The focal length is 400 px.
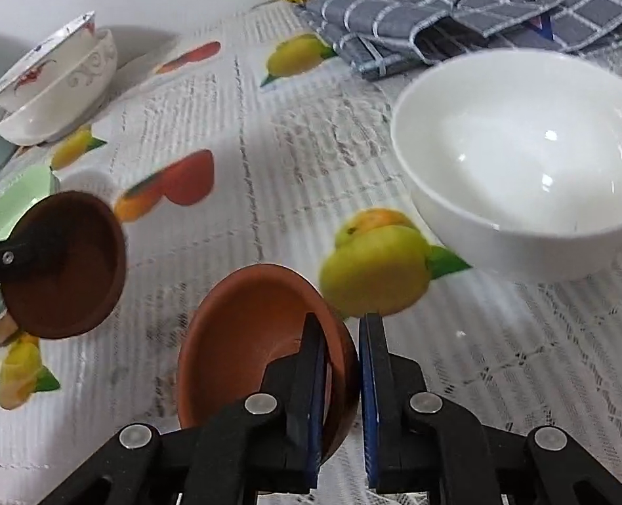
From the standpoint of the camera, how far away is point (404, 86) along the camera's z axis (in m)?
0.257

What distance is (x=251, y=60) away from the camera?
0.358 metres

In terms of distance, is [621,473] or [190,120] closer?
[621,473]

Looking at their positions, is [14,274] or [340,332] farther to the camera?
[14,274]

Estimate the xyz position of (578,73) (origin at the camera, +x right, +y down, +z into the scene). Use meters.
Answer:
(0.130, -0.086, 0.151)

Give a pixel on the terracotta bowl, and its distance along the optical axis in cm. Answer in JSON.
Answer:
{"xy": [250, 333], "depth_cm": 13.1}

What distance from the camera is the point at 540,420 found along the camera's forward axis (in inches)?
4.94

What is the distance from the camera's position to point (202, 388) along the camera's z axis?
0.403 feet

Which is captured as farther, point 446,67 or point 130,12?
point 130,12

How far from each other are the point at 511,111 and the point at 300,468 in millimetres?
186

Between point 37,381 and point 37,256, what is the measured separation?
0.331 ft

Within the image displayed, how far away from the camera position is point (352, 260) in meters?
0.193

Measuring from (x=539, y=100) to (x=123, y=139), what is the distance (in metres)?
0.337

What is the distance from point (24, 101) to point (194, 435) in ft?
1.502

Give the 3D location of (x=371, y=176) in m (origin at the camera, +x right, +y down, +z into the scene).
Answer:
(0.034, -0.043, 0.223)

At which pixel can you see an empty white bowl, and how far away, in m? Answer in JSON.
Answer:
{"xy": [532, 156], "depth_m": 0.186}

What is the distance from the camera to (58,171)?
13.42 inches

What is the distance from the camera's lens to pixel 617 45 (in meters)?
0.218

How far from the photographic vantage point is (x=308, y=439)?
7.6cm
